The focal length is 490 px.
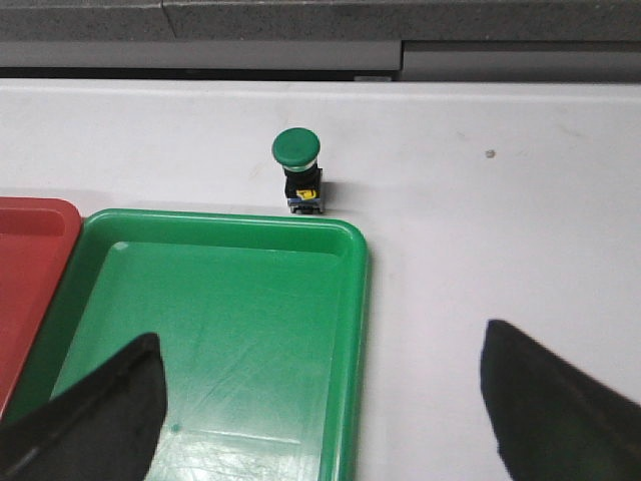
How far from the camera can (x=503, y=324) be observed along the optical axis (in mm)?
111

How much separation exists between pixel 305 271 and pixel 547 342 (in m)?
0.190

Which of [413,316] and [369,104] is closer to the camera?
[413,316]

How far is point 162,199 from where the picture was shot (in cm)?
46.8

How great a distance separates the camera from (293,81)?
1.788 ft

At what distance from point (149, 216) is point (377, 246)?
0.644 ft

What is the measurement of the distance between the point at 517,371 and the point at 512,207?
0.355m

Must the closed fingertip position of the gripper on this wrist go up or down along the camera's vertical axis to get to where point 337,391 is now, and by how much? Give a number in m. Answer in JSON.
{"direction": "down", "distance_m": 0.077}

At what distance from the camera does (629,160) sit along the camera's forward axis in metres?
0.435

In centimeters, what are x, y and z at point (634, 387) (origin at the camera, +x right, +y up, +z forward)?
(21.7, -10.8, 34.0)

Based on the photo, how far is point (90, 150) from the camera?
51.2cm

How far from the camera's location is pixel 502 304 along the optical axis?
381 mm

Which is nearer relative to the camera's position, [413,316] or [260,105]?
[413,316]

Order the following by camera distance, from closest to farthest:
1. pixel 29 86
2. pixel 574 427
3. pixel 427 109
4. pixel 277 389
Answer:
pixel 574 427, pixel 277 389, pixel 427 109, pixel 29 86

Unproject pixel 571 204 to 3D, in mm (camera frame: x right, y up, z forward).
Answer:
(214, 20, 419)

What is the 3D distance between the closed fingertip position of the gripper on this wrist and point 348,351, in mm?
233

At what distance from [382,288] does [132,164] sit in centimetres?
28.0

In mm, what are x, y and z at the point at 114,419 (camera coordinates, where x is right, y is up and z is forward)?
(-36, -34, 88)

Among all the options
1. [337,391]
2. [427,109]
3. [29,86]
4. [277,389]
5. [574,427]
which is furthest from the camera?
[29,86]

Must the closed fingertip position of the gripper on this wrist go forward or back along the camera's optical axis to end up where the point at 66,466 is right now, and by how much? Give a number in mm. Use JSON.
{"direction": "back", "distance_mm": 44}

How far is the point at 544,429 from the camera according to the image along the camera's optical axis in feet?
0.284

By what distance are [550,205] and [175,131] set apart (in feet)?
1.200

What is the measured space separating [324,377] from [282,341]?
43mm

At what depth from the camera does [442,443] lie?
334mm

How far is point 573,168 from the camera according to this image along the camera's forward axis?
43.7 cm

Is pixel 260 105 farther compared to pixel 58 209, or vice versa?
pixel 260 105

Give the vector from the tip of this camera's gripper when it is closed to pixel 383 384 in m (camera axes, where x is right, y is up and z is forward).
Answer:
(0.045, -0.080, 0.242)
